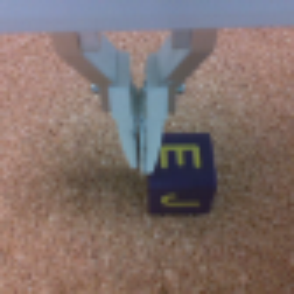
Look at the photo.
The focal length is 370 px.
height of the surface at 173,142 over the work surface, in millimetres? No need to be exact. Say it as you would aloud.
thirty-six millimetres
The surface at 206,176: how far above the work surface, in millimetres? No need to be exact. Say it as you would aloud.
thirty-six millimetres
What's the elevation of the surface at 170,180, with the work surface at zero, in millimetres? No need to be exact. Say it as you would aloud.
thirty-five millimetres
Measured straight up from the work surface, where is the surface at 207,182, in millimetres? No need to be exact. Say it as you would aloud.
thirty-six millimetres
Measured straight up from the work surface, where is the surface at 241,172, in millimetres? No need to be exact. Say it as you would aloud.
zero millimetres
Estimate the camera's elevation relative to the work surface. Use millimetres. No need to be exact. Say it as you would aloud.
two hundred one millimetres
